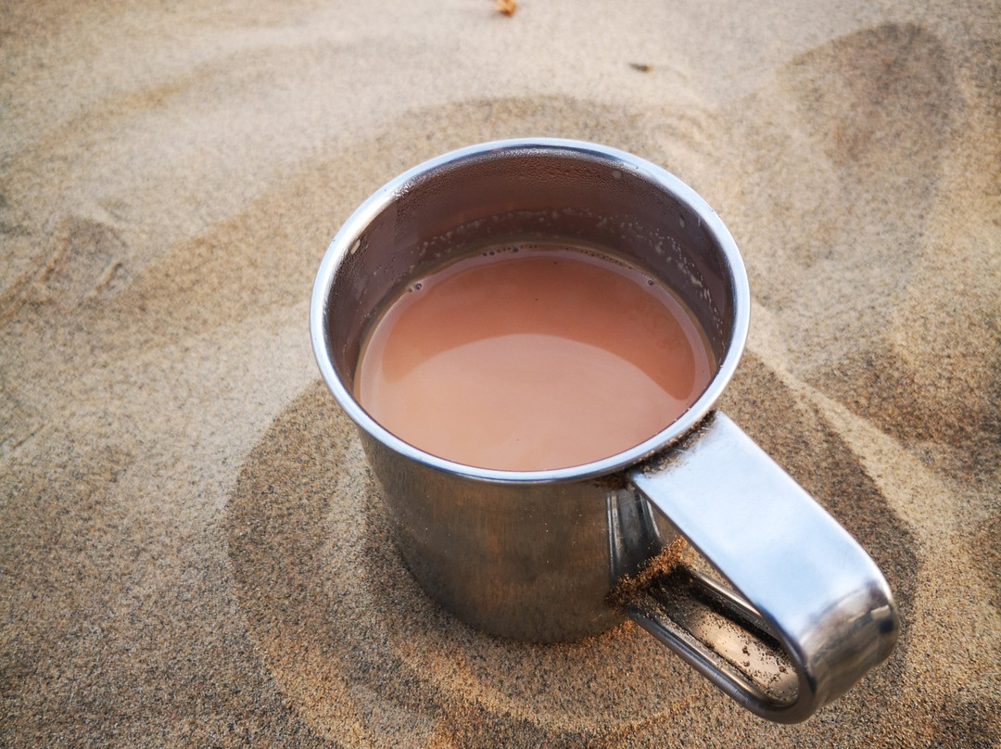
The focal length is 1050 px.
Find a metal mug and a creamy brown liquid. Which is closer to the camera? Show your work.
Metal mug: at (627, 496), depth ≈ 18.4 cm
Creamy brown liquid: at (533, 359), depth ≈ 24.0 cm
Depths: 18.4 < 24.0
Closer: metal mug
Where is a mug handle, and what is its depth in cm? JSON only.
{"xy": [768, 574], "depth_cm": 16.0}
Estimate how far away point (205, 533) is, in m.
0.245
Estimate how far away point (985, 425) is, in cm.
25.3
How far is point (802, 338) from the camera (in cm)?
27.3
